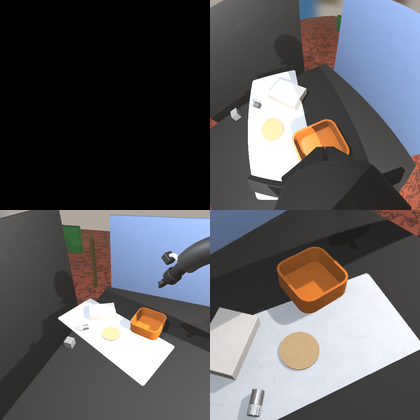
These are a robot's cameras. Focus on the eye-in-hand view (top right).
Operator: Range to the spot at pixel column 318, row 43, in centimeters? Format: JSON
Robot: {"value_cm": 219.9}
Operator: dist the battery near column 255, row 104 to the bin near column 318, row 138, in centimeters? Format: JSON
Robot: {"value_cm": 30.5}
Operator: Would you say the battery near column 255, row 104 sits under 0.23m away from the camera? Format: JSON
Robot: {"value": false}
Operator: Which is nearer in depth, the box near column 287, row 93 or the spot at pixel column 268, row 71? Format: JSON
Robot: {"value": "box near column 287, row 93"}
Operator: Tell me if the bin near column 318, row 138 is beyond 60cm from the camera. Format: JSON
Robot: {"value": false}
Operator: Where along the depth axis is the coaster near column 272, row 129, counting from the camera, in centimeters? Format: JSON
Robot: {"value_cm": 38.3}
